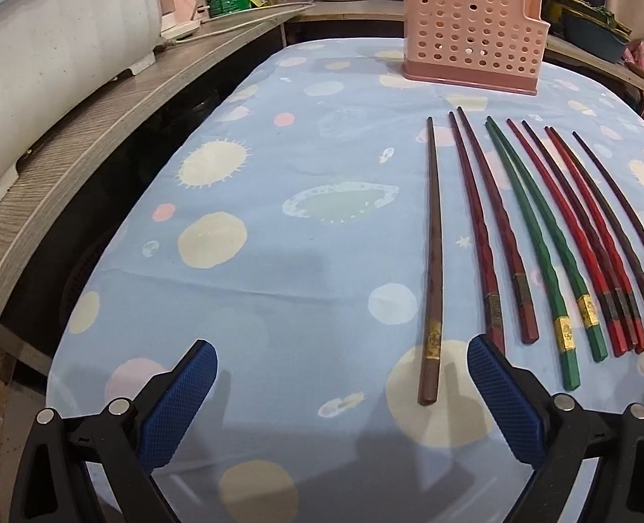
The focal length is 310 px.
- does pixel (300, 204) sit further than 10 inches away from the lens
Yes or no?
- No
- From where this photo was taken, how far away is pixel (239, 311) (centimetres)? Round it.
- About 16 centimetres from the camera.
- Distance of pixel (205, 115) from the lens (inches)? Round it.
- The camera is 20 inches from pixel (205, 115).
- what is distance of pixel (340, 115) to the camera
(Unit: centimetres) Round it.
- It's 27 centimetres away.
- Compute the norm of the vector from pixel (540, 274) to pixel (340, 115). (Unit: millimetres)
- Somewhere around 221 millimetres.
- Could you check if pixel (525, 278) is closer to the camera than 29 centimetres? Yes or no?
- Yes
